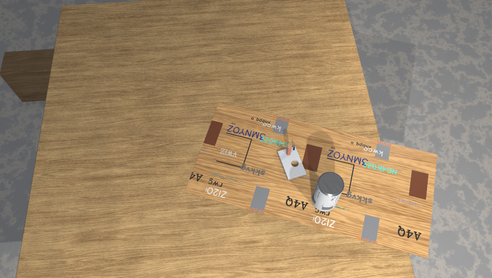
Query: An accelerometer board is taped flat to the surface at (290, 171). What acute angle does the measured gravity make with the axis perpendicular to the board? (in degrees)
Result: ~0 degrees.
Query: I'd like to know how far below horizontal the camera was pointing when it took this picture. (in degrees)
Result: ~62 degrees.
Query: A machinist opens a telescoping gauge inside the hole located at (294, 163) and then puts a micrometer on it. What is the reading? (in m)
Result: ~0.021 m.
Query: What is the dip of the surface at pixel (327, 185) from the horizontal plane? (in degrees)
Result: ~0 degrees.
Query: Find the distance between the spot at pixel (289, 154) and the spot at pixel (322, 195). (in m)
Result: ~0.199 m.
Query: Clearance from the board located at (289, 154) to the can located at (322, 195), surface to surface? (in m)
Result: ~0.055 m.
